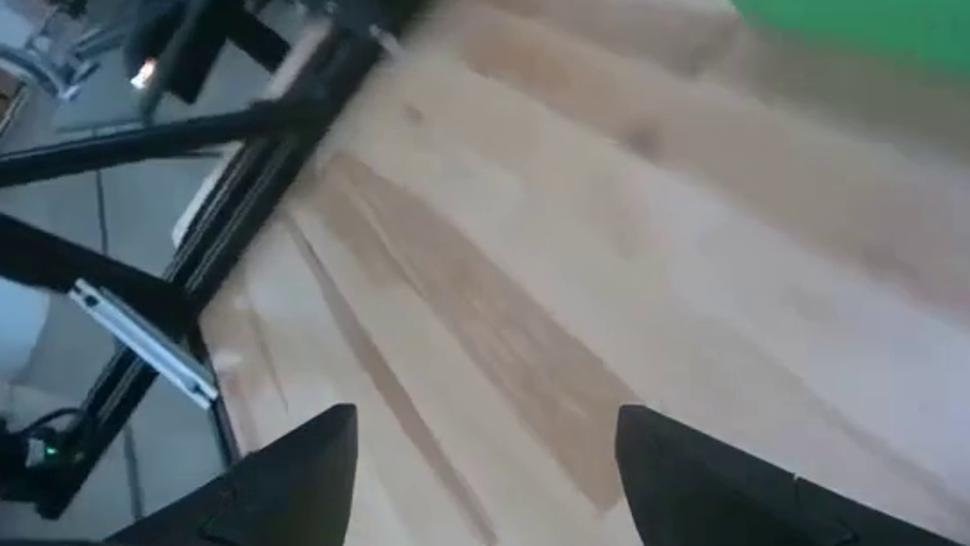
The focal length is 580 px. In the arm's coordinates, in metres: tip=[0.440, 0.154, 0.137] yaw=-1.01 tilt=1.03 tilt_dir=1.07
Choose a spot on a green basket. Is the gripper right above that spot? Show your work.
Green basket: at (942, 34)
Going straight down, the gripper lands at: (721, 524)
Gap right in the picture ≈ 0.111 m
Gap up in the picture ≈ 0.141 m
Picture right, in the arm's axes = (cos(yaw), sin(yaw)) = (cos(-1.01), sin(-1.01)) = (0.532, -0.847)
Picture up, in the arm's axes = (-sin(yaw), cos(yaw)) = (0.847, 0.532)
Move = gap right × picture right + gap up × picture up = 0.111 × (0.532, -0.847) + 0.141 × (0.847, 0.532) = (0.178, -0.019) m
New position = tip + move = (0.440, 0.154) + (0.178, -0.019) = (0.618, 0.135) m
Length of the move = √(0.178² + (-0.019)²) = 0.179 m
Lined up (within 0.02 m)? 0.179 ≥ 0.02, so no
